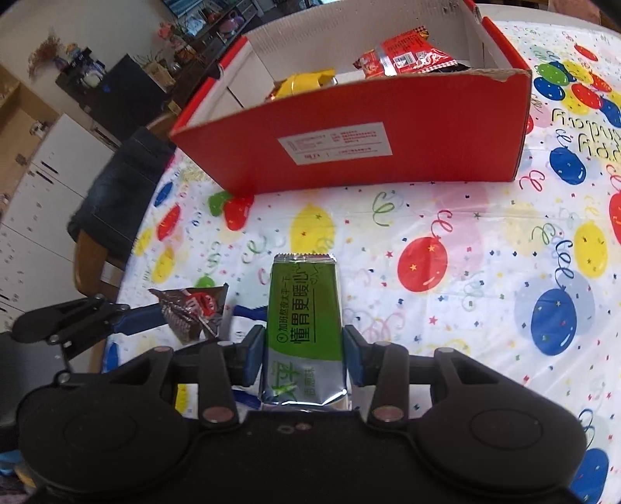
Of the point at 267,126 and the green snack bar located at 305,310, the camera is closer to the green snack bar located at 305,310.
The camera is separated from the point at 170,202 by 15 in.
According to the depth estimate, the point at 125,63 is 59 in from the camera.
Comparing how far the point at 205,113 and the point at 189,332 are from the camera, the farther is the point at 205,113.
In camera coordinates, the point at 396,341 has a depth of 7 in.
